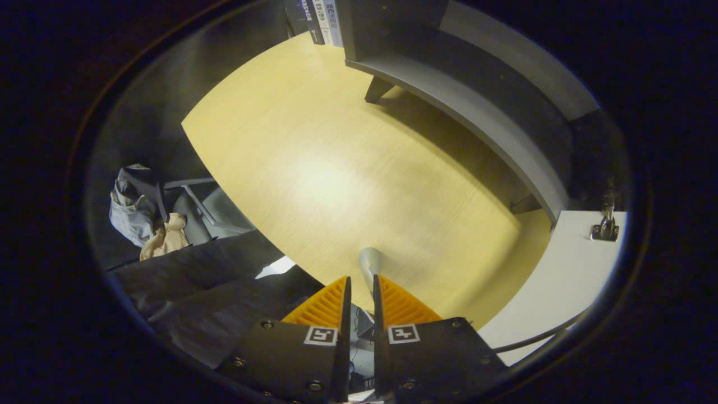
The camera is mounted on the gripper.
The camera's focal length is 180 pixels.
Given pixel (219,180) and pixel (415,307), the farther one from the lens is pixel (219,180).
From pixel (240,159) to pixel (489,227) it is 17.4 in.
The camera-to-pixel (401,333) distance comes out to 2.5 in.
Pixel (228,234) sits 43.5 in from the camera.
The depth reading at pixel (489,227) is 9.6 in.
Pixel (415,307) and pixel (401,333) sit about 1.3 in from each other.
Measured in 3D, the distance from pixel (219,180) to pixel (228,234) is 45.6 in.
